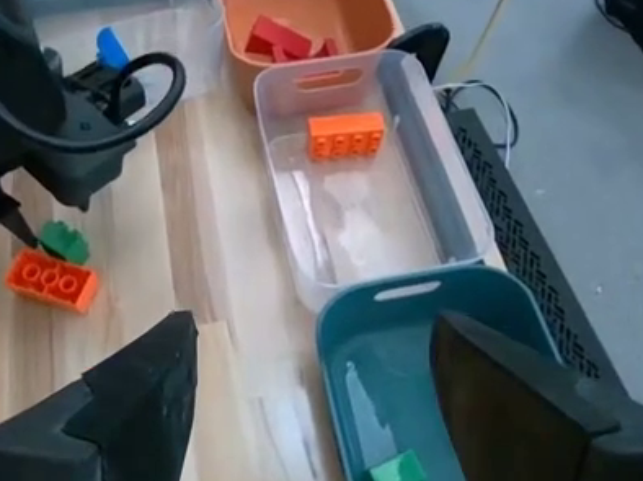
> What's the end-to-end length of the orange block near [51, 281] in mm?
71
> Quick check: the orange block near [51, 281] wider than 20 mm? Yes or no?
yes
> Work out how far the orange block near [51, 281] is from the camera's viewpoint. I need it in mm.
420
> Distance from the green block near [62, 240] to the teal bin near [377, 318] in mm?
253
